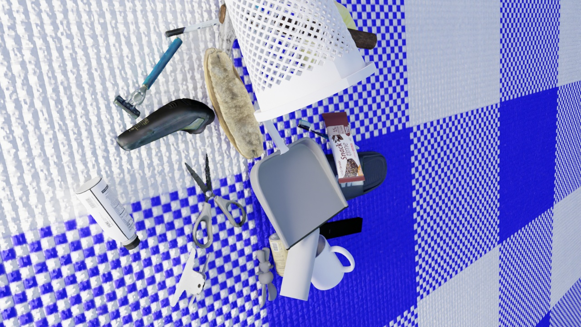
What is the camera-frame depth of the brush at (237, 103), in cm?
66.5
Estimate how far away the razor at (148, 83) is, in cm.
62.8
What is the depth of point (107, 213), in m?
0.581
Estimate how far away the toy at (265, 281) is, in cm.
80.0
